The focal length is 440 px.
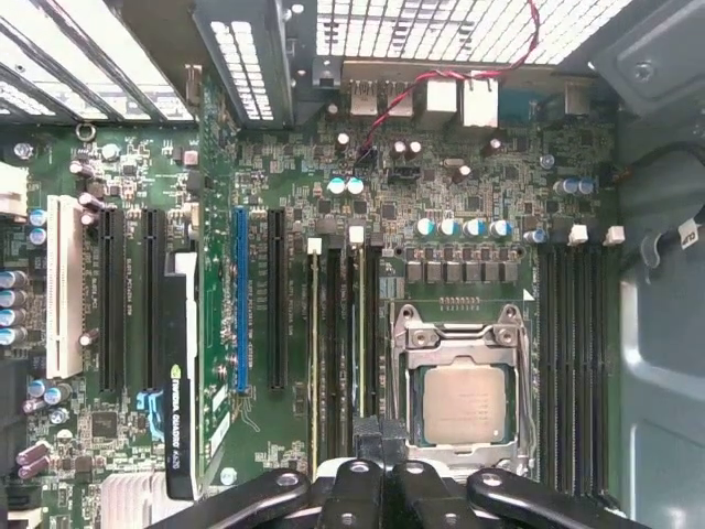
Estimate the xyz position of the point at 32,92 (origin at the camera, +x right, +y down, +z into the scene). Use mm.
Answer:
(-134, -75, 181)

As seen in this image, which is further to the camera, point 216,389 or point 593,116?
point 593,116

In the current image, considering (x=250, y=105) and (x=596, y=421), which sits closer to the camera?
(x=250, y=105)

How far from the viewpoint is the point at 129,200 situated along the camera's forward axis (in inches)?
8.63

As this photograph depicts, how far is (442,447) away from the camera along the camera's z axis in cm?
22.5

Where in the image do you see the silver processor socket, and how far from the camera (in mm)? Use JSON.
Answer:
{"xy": [465, 401], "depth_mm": 225}

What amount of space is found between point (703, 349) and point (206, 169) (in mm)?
224

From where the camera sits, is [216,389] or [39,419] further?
[39,419]

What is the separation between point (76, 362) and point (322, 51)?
18.5 centimetres

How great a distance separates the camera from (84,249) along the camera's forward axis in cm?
21.6

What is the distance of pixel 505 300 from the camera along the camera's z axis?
9.22 inches

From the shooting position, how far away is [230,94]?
0.590 feet

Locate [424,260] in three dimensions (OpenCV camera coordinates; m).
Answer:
(0.039, -0.005, 0.230)

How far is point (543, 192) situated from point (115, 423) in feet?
0.832

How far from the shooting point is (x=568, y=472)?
0.233 m

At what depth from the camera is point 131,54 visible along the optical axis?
152mm

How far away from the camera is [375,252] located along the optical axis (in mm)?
218

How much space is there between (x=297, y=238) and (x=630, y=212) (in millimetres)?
179
